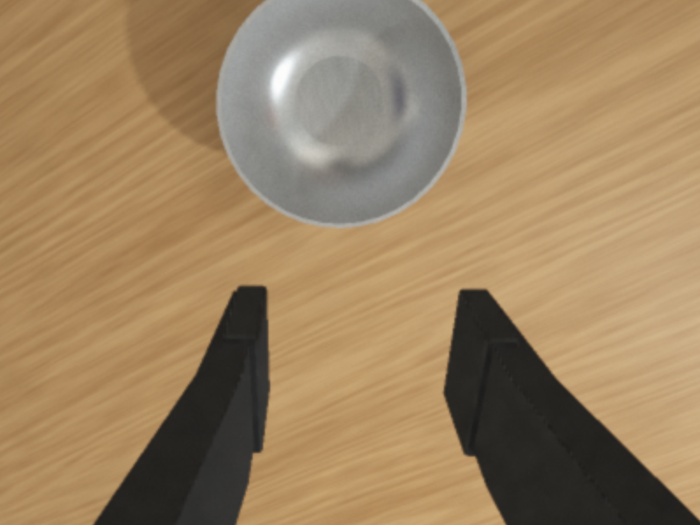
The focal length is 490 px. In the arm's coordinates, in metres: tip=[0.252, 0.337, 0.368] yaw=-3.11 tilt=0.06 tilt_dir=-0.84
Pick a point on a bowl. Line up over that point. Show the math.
Bowl: pixel (341, 100)
Where the gripper would land: (341, 124)
Gap right in the picture: about 0.000 m
Gap up in the picture: about 0.017 m
Picture right, in the arm's axes = (cos(yaw), sin(yaw)) = (cos(-3.11), sin(-3.11)) = (-1.000, -0.032)
Picture up, in the arm's axes = (-sin(yaw), cos(yaw)) = (0.032, -1.000)
Move = gap right * picture right + gap up * picture up = 0.000 * (-1.000, -0.032) + 0.017 * (0.032, -1.000) = (0.001, -0.017) m
New position = tip + move = (0.252, 0.337) + (0.001, -0.017) = (0.253, 0.320) m
Distance to move = sqrt(0.001^2 + (-0.017)^2) = 0.017 m
Lined up to begin with (within 0.02 m)? 0.017 < 0.02, so yes
